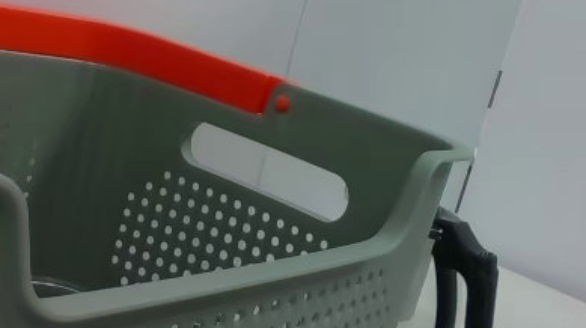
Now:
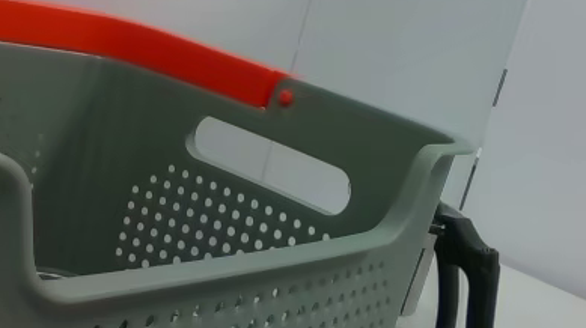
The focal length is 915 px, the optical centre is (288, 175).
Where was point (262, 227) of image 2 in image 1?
[260, 234]
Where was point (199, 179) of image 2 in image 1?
[195, 186]
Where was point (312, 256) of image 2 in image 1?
[311, 267]
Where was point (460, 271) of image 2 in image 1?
[458, 275]
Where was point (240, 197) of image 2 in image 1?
[237, 204]
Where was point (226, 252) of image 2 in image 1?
[223, 259]
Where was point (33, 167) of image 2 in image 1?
[28, 175]
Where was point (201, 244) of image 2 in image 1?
[198, 251]
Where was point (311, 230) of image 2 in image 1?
[308, 237]
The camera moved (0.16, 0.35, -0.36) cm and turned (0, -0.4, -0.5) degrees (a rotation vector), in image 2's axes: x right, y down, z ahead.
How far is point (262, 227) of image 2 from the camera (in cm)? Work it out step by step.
Match in image 1: (260, 234)
Lens distortion: small
Without the rotation = (260, 234) rotated by (0, 0.4, 0.5) degrees = (266, 234)
Shift in y = 234 - 227 = 7 px, too small to triangulate
Depth by eye ~ 50.6 cm
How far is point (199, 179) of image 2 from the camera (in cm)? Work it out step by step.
Match in image 1: (195, 186)
Lens distortion: small
Without the rotation = (195, 186) rotated by (0, 0.4, 0.5) degrees = (201, 185)
Shift in y = 185 - 179 = 6 px, too small to triangulate
Depth by eye ~ 52.8 cm
